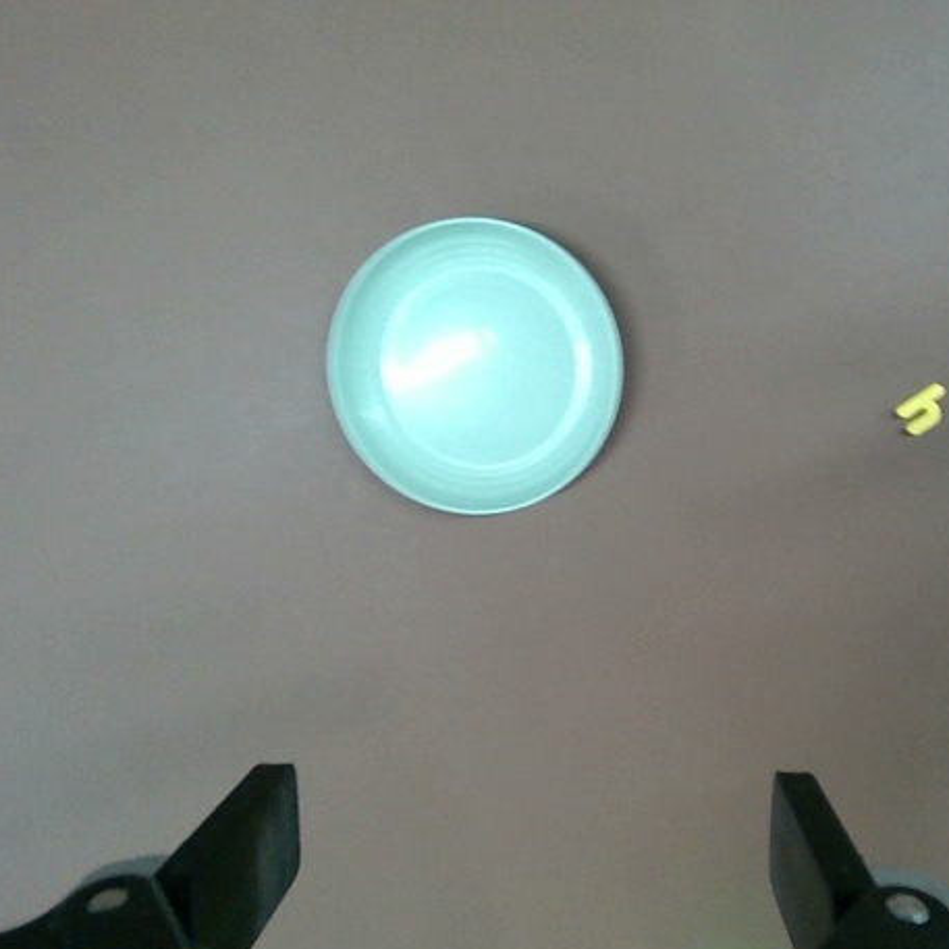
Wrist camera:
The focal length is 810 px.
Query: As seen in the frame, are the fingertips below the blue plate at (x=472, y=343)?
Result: Yes.
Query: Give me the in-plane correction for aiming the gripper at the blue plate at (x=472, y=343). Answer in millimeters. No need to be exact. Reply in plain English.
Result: In the plane perpendicular to the gripper's axis, the tool must move to align with the blue plate at (x=472, y=343) by 71 millimetres to the left and 141 millimetres up.
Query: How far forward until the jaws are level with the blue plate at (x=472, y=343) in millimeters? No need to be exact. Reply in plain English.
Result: The fingertips would draw level with the blue plate at (x=472, y=343) after a forward move of 412 millimetres.
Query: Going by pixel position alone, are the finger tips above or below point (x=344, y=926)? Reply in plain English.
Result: The finger tips appear above point (x=344, y=926) in the photo.
